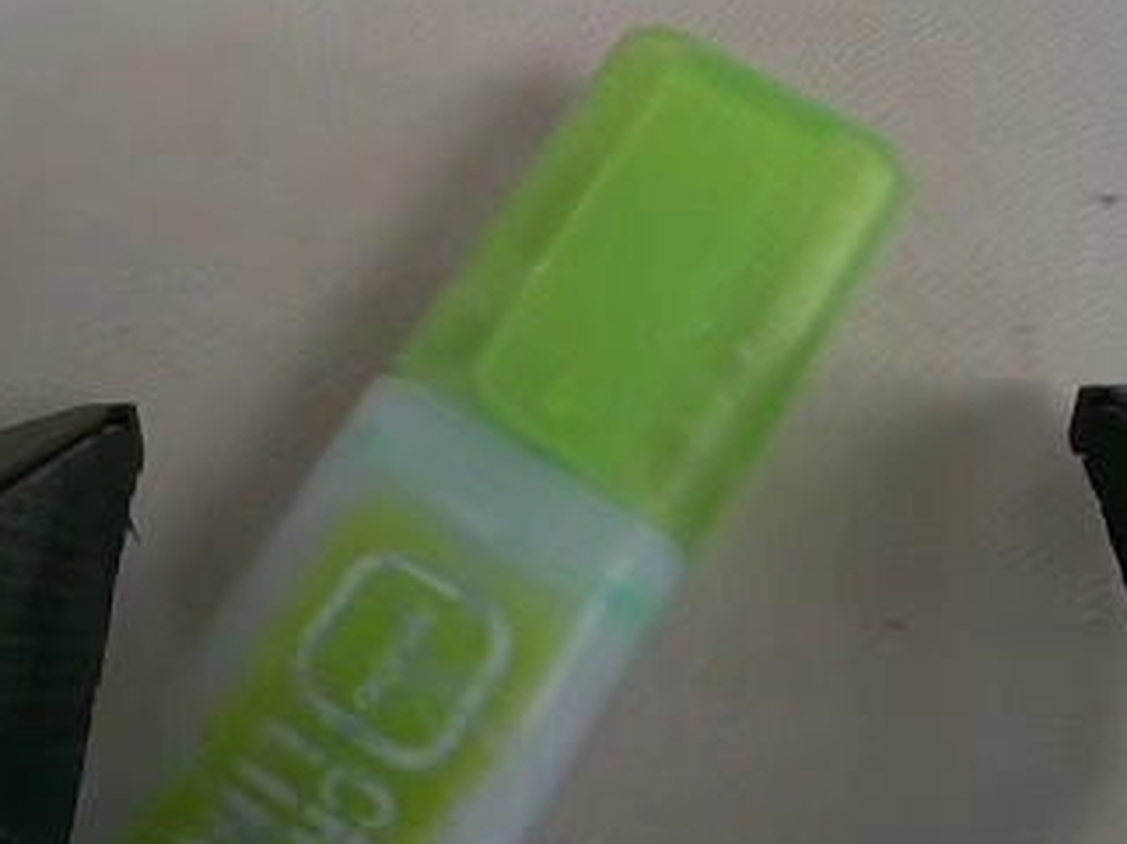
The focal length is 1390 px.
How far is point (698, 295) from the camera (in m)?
0.092
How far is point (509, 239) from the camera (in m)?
0.095
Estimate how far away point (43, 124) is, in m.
0.116
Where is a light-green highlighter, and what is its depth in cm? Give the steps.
Pixel: (474, 597)
Opposite edges: (263, 551), (579, 740)
Apparent size = sqrt((579 - 263)^2 + (740 - 551)^2) = 368 px
True size ≈ 2.3 cm
Depth = focal length * true size / apparent size = 1390 * 2.3 / 368 = 8.7 cm
